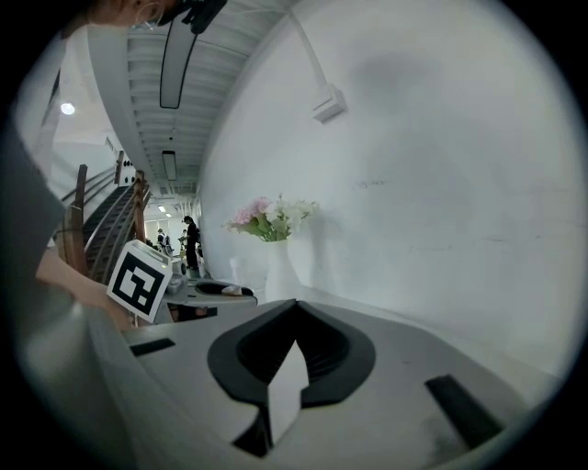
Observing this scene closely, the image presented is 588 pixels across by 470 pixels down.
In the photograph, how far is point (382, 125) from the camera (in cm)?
24.3

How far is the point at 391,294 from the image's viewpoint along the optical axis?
11.13 inches

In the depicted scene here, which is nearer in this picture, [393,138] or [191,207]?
[393,138]

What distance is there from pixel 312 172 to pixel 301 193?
8.1cm

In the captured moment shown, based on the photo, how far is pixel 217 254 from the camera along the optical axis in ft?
5.67

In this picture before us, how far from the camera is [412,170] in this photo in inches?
8.75

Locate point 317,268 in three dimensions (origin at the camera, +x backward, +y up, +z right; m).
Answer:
(-0.454, -0.121, 0.074)

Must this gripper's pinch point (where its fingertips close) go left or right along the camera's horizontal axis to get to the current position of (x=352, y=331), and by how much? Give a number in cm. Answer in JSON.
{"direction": "right", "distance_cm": 3.7}

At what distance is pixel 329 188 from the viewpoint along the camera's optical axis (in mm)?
383

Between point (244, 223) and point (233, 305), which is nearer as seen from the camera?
point (233, 305)

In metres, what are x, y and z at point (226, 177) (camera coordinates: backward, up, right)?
(-1.073, 0.473, -0.591)

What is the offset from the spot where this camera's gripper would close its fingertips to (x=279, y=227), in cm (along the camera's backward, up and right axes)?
(-20.9, 6.5, -2.9)

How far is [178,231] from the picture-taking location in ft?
15.19

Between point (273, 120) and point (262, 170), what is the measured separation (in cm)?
23.9

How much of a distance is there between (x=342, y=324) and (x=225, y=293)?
18.8cm

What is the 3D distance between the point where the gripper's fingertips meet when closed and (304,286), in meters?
0.43

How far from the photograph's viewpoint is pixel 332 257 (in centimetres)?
40.6

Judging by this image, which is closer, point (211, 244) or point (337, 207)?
point (337, 207)

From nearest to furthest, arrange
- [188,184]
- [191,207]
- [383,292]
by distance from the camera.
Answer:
[383,292], [188,184], [191,207]

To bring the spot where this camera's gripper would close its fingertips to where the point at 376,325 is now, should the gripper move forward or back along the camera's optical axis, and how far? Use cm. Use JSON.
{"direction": "back", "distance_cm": 4.2}

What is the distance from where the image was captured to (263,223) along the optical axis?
0.32 m

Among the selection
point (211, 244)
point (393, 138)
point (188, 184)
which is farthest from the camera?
point (188, 184)

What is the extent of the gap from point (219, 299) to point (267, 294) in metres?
0.22

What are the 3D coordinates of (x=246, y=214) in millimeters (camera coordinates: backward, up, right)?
(-305, 42, -111)

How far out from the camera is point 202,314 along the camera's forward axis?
5.39 inches

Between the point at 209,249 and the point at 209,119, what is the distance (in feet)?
6.77

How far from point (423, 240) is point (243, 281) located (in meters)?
0.51
